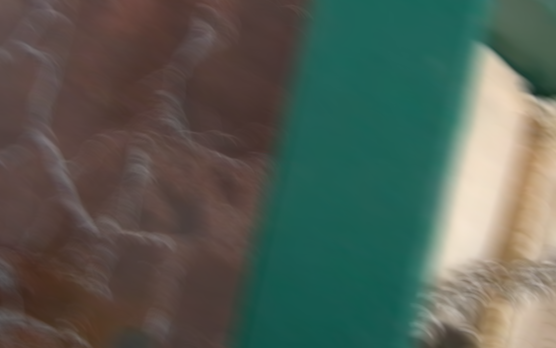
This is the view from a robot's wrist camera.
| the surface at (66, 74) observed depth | 33 centimeters. |
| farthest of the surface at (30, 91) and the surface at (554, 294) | The surface at (30, 91). |
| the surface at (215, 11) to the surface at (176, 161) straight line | 9 centimeters. |
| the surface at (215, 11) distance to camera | 29 centimeters. |
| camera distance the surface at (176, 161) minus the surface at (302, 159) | 23 centimeters. |
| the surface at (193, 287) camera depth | 30 centimeters. |
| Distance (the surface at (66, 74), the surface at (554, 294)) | 31 centimeters. |
